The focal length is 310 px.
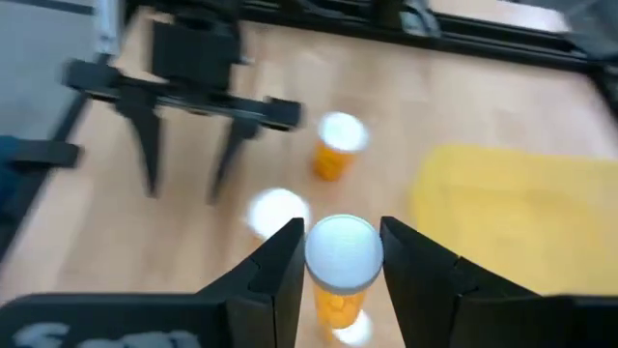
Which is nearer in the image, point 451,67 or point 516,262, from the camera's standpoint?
point 516,262

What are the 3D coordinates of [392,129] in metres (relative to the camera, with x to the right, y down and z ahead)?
(0.105, -0.060, 0.400)

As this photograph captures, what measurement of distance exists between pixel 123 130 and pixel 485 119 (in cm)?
46.1

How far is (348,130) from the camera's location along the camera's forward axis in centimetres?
30.1

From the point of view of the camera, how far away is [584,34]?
1.787 ft

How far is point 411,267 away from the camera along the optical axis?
0.253ft

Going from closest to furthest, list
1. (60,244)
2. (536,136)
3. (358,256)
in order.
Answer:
(358,256) < (60,244) < (536,136)

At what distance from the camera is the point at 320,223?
110 mm

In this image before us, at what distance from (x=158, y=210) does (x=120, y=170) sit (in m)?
0.06

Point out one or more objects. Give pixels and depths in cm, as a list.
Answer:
- yellow tray (511, 202): 36.8 cm
- held bottle (340, 266): 10.0 cm

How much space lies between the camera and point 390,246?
0.09 meters

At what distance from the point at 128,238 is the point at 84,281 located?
47 millimetres

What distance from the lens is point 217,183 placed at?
271 mm

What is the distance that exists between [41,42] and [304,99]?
1.70 metres

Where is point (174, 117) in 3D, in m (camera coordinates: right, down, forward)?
(-0.157, -0.067, 0.358)

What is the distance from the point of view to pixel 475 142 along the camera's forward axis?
1.345 feet

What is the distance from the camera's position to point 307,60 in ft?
1.44

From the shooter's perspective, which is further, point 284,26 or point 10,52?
point 10,52
